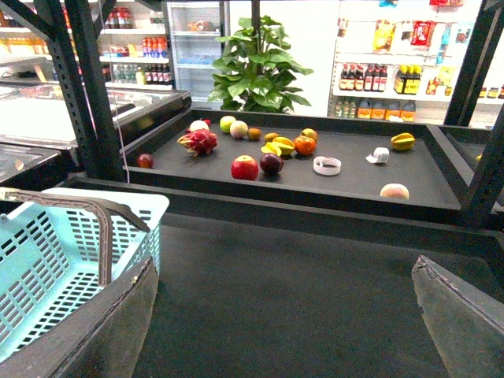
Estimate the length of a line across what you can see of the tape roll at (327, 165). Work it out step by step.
Real span: about 9.7 cm
Opposite edges: (312, 164), (340, 168)
Span in the image = sqrt((340 - 312)^2 + (168 - 164)^2) = 28 px
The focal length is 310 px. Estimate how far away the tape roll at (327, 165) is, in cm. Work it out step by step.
Distance from the camera = focal length * real span / span in the image = 310 * 9.7 / 28 = 107.4 cm
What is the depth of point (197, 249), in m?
0.754
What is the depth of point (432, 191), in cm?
97.7
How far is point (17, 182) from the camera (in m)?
0.842
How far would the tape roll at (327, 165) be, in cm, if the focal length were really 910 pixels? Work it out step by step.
Distance from the camera = focal length * real span / span in the image = 910 * 9.7 / 28 = 315.2 cm
